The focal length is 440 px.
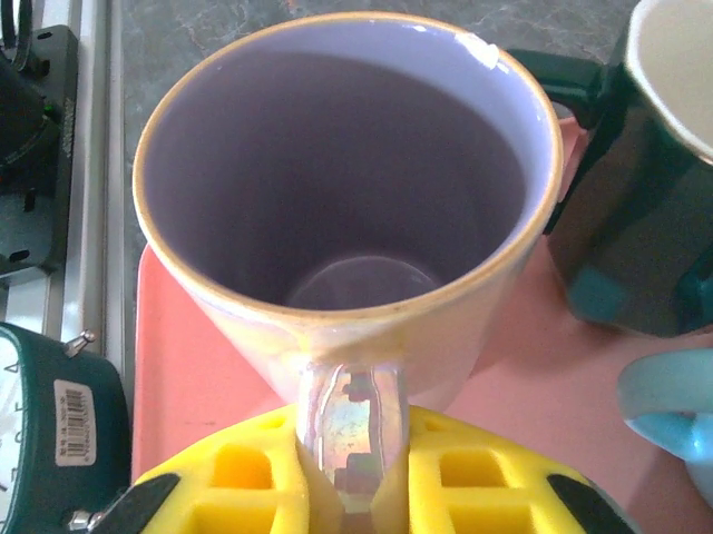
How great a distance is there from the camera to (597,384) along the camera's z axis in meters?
0.173

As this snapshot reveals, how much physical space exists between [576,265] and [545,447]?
0.230 ft

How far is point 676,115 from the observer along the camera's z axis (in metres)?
0.093

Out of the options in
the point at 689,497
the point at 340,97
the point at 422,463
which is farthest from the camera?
the point at 689,497

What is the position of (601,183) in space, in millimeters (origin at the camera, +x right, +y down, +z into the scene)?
(68, -23, 122)

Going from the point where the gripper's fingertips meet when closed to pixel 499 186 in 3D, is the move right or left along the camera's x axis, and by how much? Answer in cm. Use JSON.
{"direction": "right", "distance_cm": 3.5}

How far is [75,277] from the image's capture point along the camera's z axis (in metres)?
0.223

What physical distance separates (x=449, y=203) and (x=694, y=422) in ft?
0.296

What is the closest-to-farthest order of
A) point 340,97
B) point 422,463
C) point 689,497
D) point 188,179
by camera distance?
point 422,463, point 188,179, point 340,97, point 689,497

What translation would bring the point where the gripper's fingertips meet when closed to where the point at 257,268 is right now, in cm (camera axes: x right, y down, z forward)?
(-3.3, -3.3, 4.5)

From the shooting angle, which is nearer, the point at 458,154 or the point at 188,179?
the point at 188,179

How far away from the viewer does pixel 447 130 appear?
0.390ft

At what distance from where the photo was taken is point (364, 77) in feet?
0.380

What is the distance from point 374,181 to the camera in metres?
0.144

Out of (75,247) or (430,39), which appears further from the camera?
(75,247)

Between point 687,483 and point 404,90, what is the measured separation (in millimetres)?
170

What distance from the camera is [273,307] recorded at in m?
0.066

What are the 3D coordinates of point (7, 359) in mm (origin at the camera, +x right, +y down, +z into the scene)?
(-129, 35, 157)

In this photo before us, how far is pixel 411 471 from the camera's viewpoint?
0.210 feet

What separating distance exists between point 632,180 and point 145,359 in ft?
0.617

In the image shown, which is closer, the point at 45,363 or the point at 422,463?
the point at 422,463

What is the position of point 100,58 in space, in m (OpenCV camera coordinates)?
(-0.183, -0.145, 0.304)

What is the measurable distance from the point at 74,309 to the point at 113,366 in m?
0.041

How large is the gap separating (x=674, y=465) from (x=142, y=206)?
195 mm

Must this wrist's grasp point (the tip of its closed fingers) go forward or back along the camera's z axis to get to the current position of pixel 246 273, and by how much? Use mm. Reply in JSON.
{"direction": "forward", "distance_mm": 39}

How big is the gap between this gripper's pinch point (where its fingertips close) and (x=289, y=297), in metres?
0.076

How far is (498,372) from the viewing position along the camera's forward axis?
177 millimetres
